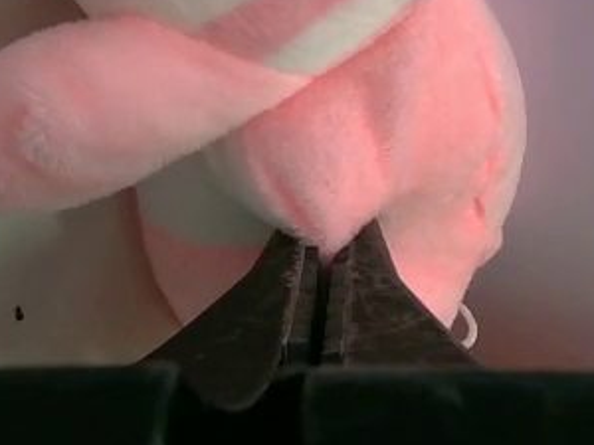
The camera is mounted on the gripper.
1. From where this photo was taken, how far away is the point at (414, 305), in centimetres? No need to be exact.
about 10 centimetres
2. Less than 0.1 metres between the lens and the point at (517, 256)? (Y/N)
N
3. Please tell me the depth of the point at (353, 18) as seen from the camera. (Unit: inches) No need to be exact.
about 4 inches
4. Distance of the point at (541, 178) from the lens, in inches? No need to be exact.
about 8 inches
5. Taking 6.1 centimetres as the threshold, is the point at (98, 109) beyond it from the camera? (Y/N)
Y
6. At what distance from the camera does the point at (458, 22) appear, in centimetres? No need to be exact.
about 13 centimetres
